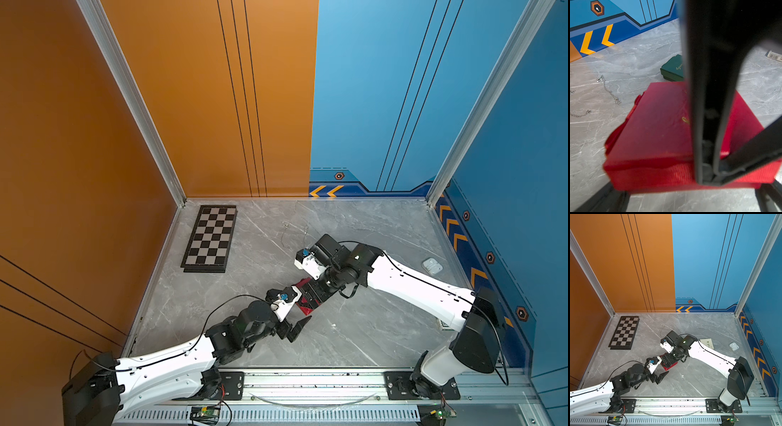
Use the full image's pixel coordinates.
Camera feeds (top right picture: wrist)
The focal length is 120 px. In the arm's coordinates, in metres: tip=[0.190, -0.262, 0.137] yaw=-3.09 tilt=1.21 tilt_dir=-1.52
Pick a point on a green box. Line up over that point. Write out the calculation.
Green box: at (673, 69)
Where the gripper would land: (693, 196)
Error right in the image ≈ -0.056 m
Error up in the image ≈ 0.262 m
Image right, in the arm's axes = (cos(yaw), sin(yaw)) = (cos(-3.09), sin(-3.09)) = (-0.999, -0.052)
Image up, in the arm's axes = (-sin(yaw), cos(yaw)) = (0.052, -0.999)
Move = error right × image right + error up × image up = -0.056 × (-0.999, -0.052) + 0.262 × (0.052, -0.999) = (0.070, -0.259) m
New position = tip + move = (0.190, -0.262) + (0.070, -0.259) = (0.260, -0.521) m
Distance to move = √(0.070² + (-0.259)²) = 0.268 m
Lined up to begin with (within 0.02 m)? 0.268 ≥ 0.02, so no
